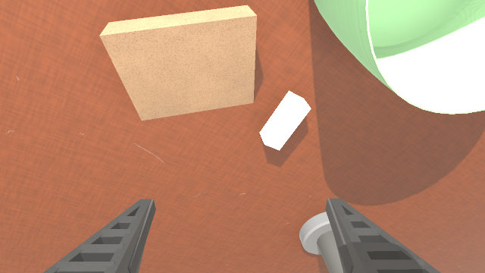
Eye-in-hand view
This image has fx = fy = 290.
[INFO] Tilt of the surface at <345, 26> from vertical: 3°
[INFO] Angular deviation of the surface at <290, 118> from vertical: 89°
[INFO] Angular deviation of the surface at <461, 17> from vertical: 10°
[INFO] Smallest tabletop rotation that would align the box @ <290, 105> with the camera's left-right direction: 59°
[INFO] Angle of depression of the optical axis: 53°
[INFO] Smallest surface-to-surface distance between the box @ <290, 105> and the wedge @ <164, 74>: 2.8cm
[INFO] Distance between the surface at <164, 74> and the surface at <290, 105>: 13.3cm
